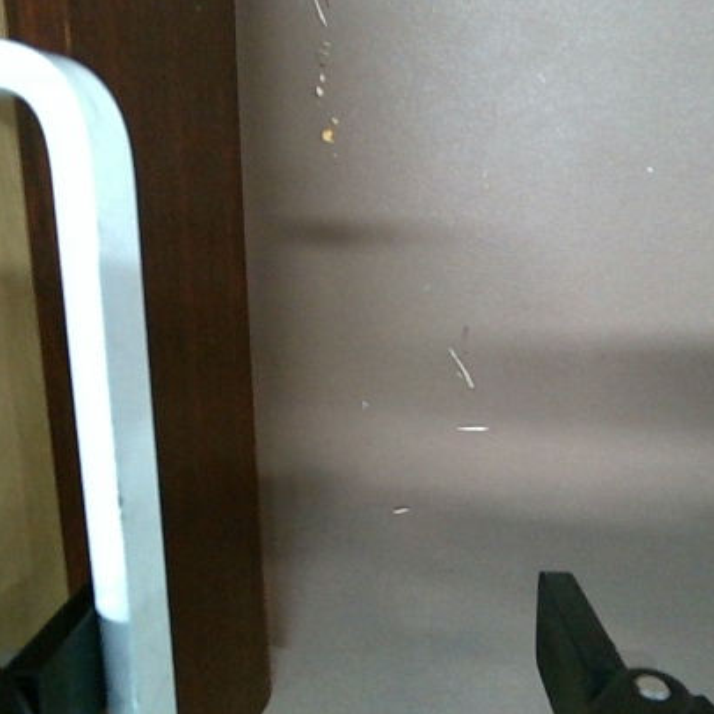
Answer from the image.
### Should the gripper go up or down in the onboard camera view so it's aimed squarely at the white handle?
Up

### Which side would I find the white handle on relative to my fingers, left or right?
Left

